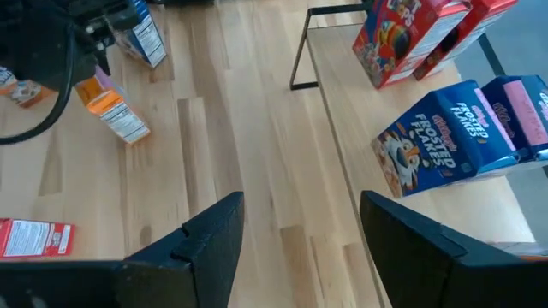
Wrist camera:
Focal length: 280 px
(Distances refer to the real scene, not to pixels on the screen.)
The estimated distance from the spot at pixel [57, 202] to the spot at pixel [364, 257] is 47.5 centimetres.
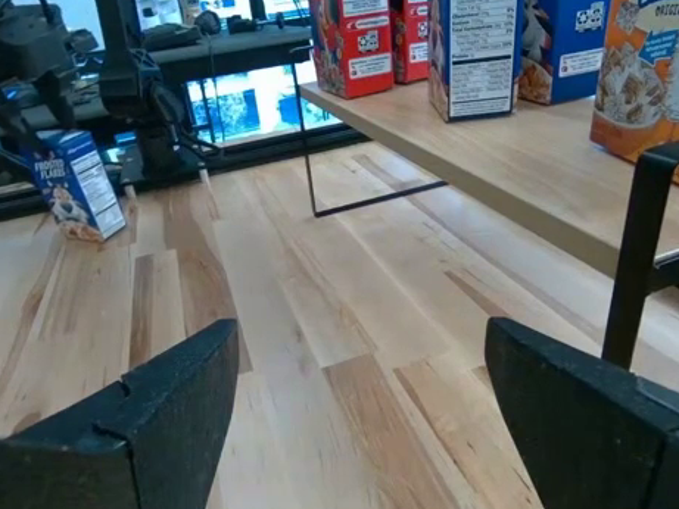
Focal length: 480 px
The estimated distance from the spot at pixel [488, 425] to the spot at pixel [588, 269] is 19.4 centimetres.
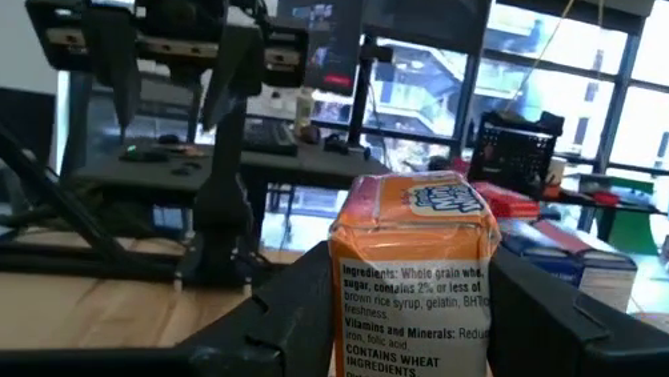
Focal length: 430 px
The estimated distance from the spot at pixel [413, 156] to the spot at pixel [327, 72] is 260.8 centimetres.
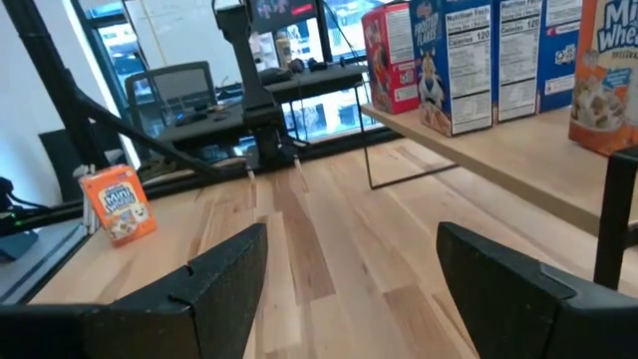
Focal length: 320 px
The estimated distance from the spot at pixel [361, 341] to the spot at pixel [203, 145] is 95.0 centimetres.
